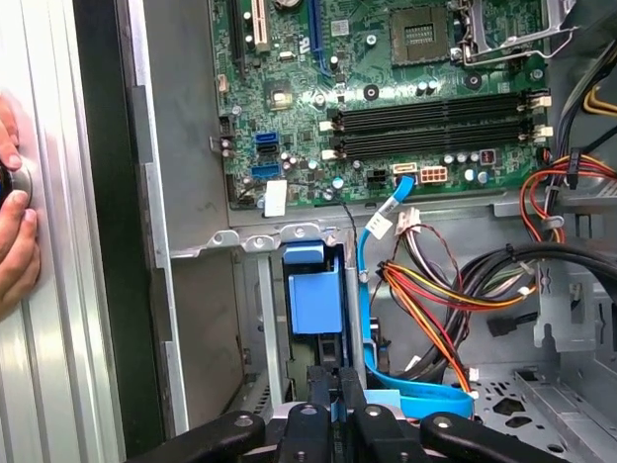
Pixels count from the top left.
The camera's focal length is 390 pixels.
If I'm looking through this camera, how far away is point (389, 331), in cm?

32.1 cm

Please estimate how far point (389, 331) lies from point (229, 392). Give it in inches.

5.3 in

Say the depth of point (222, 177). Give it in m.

0.317 m

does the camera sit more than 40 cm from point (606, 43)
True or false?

False

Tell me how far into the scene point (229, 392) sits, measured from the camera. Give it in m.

0.280 m

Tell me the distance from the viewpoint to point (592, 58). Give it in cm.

28.5 cm

